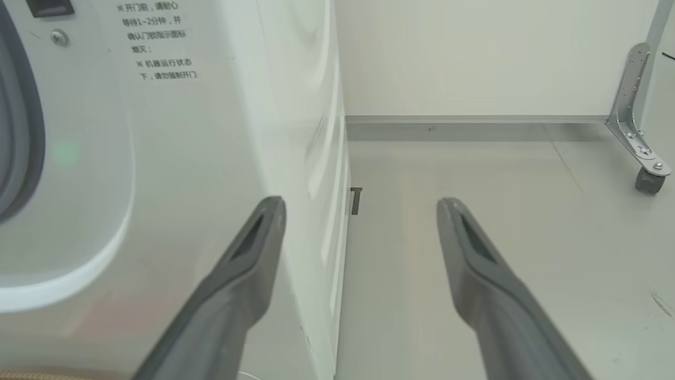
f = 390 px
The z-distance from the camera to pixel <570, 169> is 0.783 meters.
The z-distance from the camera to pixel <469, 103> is 0.814 meters.
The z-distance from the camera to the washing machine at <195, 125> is 0.213 meters.
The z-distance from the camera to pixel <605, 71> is 0.745 meters.
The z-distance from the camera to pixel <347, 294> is 0.582 meters.
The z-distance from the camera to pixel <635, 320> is 0.496 meters.
